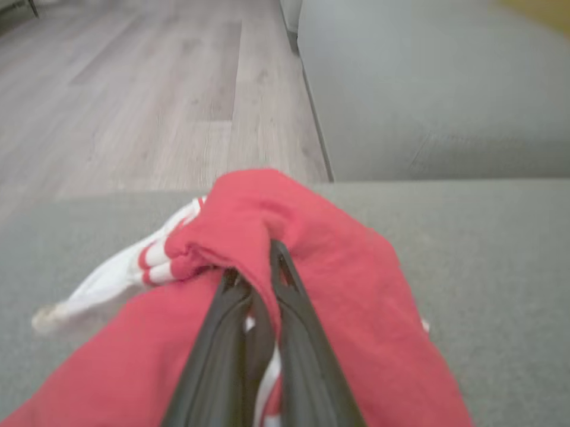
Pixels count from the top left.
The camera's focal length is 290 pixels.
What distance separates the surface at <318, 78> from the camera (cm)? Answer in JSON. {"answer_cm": 84.7}
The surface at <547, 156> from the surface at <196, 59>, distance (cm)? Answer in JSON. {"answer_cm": 141.5}
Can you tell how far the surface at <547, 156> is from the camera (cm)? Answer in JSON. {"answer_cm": 41.7}
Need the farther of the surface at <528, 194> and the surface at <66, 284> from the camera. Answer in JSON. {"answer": "surface at <528, 194>"}
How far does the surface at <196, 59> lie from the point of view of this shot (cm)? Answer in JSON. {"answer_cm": 138.8}
